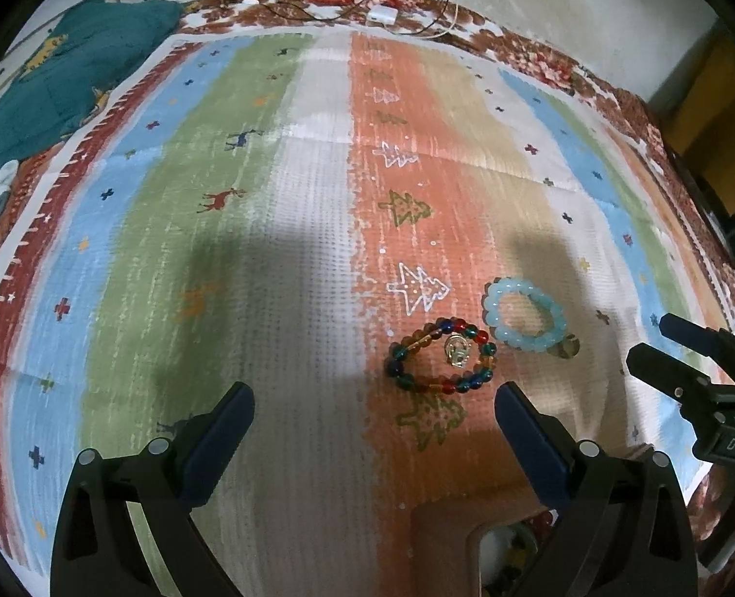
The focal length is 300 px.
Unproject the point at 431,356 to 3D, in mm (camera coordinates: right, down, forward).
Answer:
(38, 35, 175)

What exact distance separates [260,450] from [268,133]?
0.26 m

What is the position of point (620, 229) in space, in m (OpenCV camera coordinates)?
(0.344, -0.097, 0.292)

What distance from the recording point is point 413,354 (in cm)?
17.4

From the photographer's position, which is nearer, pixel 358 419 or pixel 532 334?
pixel 358 419

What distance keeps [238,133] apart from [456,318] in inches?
9.98

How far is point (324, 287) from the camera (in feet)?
0.60

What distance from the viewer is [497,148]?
11.72 inches

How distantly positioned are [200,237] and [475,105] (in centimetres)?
39.3

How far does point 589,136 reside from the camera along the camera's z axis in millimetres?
429

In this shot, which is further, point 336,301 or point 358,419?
point 336,301

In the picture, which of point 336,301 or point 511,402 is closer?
point 511,402

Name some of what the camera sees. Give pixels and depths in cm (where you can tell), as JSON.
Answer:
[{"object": "striped cloth", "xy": [295, 201], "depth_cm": 20.8}, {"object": "multicolor bead bracelet", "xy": [439, 357]}]

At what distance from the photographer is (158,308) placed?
0.509 feet

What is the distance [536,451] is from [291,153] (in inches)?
10.29

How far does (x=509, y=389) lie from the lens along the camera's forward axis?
9.8 centimetres

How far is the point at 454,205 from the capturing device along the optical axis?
0.777ft

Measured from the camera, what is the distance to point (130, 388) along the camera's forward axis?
0.424 ft
